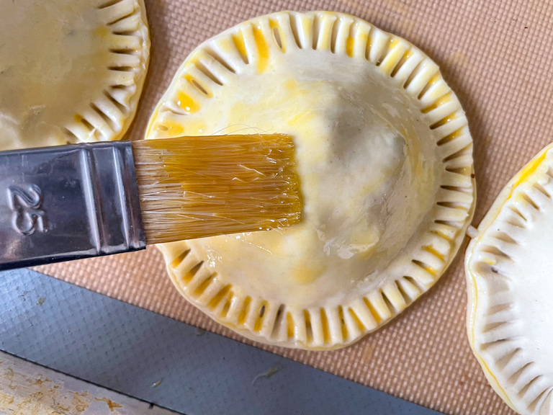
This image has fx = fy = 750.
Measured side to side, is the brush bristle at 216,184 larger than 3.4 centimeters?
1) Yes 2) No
2) No
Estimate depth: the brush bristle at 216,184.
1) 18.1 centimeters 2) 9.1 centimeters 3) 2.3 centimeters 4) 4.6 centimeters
1) 18.1 centimeters
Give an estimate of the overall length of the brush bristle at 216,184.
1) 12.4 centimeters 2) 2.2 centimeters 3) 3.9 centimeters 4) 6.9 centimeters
3) 3.9 centimeters
